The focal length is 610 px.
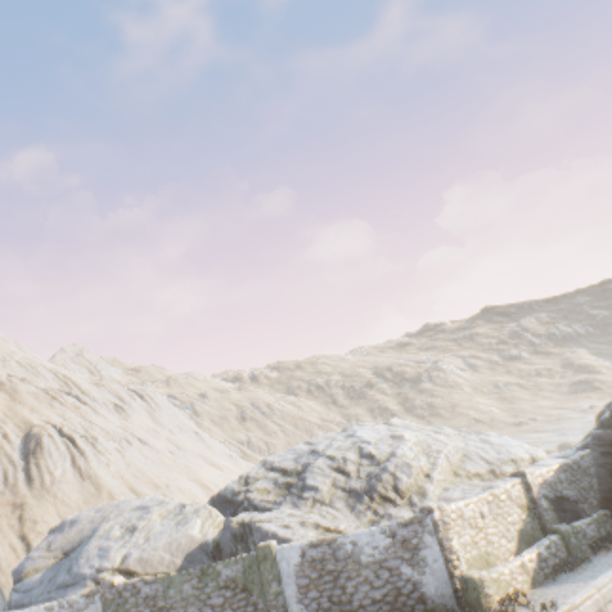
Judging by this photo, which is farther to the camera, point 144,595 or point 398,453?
point 398,453

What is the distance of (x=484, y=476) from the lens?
32848 millimetres

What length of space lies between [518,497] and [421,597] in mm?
6242

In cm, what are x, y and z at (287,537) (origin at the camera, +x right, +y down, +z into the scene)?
(-96, 862, 2518)

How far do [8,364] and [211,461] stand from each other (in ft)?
96.9

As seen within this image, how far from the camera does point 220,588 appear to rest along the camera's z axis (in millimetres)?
23190

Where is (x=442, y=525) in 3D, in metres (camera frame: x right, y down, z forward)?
(4.30, 6.99, 22.08)

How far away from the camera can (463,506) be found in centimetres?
2338

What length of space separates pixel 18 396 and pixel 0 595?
118 ft

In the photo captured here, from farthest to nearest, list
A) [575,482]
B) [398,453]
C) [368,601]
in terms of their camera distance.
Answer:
[398,453] > [575,482] > [368,601]

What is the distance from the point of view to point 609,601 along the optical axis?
2091 cm

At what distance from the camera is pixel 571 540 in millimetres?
25176

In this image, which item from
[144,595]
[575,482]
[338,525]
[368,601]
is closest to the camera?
[368,601]

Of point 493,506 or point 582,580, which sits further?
point 493,506

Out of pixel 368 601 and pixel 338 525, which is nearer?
pixel 368 601

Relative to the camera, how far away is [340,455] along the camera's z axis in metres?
33.5

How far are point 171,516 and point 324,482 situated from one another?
7.39 m

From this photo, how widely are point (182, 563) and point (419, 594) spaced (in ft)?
33.0

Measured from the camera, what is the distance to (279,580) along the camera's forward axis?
22.7 meters

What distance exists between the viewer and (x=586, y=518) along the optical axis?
89.1 ft

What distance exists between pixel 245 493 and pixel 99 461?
1134 inches

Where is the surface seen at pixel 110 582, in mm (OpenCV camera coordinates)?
(-7472, 10060, 23960)

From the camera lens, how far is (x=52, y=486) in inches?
1970
